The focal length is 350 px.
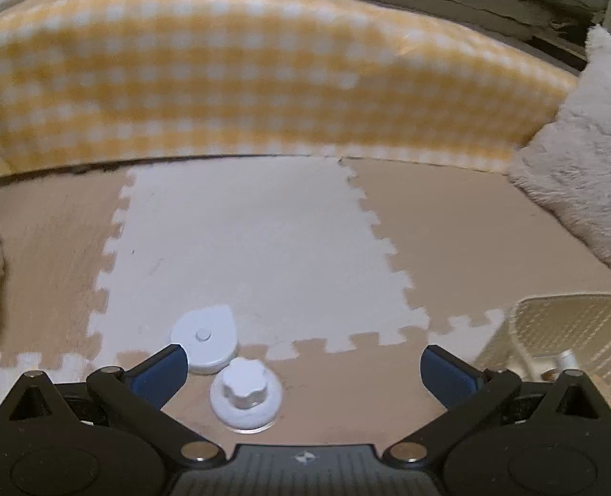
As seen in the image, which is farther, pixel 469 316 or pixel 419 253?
pixel 419 253

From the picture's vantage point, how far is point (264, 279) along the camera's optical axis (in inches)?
12.37

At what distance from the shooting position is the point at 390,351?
0.903 ft

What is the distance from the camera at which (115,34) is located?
0.29 metres

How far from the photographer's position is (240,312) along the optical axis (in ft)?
0.94

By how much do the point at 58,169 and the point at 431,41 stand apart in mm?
527

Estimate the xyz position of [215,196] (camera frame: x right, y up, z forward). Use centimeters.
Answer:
(-10.3, 6.0, 39.4)

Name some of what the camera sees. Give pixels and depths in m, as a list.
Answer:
- knob [245, 399]: 0.201 m
- yellow checked panel [234, 76]: 0.367 m

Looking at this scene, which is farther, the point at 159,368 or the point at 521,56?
the point at 521,56

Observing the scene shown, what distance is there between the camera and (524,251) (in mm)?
403

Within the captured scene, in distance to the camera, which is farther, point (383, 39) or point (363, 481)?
point (383, 39)

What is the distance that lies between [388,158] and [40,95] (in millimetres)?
491

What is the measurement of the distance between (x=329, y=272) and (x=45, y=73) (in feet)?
1.33

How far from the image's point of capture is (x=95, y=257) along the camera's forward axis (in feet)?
0.99

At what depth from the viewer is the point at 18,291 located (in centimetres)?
25.6

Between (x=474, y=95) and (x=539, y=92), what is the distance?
13.1 centimetres

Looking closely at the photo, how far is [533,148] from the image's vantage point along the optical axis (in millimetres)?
498

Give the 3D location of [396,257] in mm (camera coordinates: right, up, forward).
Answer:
(95, -9, 359)
